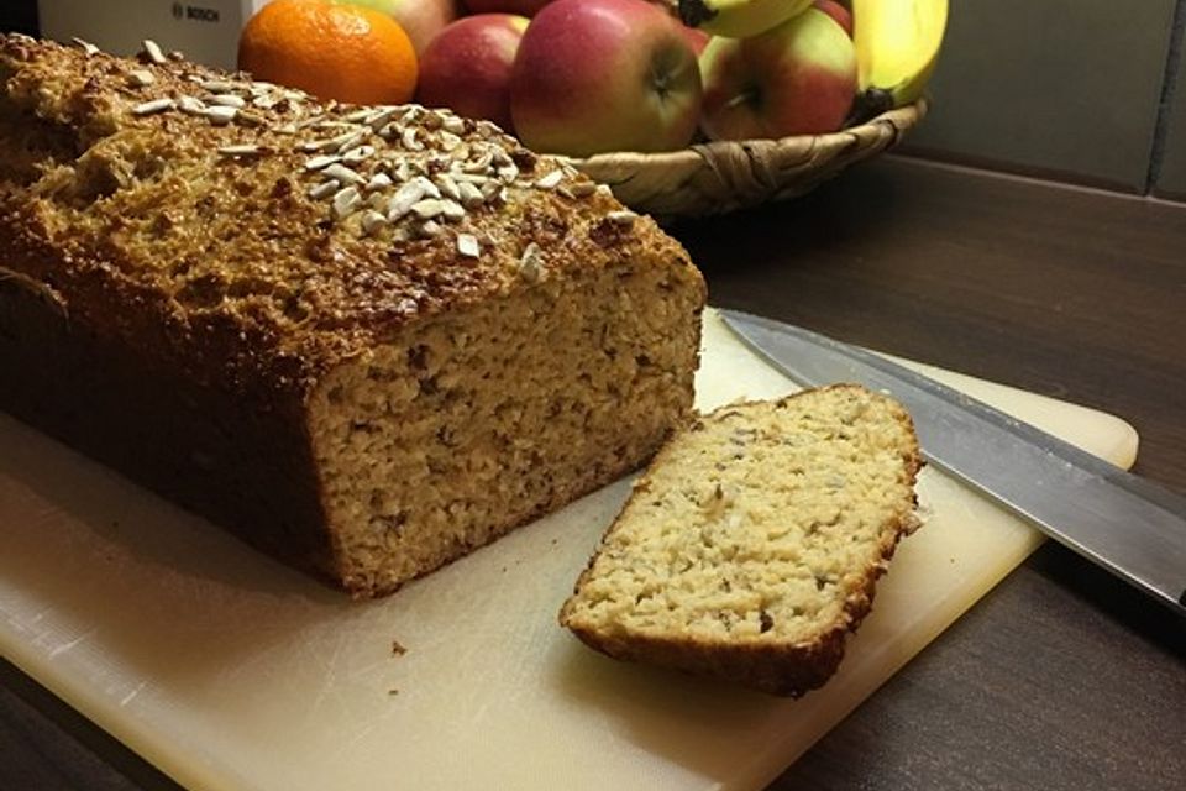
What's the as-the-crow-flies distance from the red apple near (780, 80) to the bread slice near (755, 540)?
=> Roughly 30.3 centimetres
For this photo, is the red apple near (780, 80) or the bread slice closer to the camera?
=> The bread slice
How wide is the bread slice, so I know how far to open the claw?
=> Roughly 8.6 centimetres
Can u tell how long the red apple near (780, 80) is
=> Roughly 6.8 centimetres
